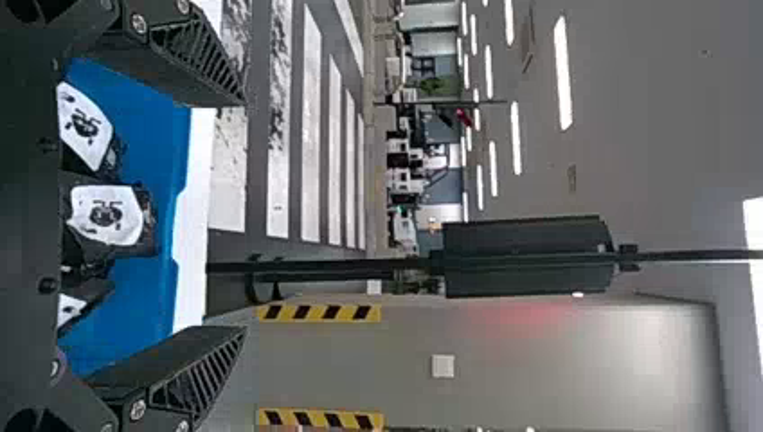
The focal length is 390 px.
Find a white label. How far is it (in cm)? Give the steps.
Position in the image: (107, 215)
Opposite edges: (71, 216), (143, 216)
Size in pixels = 143 - 71 = 72 px
Actual size: about 6.2 cm
Depth = focal length * actual size / size in pixels = 390 * 6.2 / 72 = 33.6 cm
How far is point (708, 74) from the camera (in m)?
2.300
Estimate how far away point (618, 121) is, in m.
3.320
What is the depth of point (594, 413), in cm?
219.3
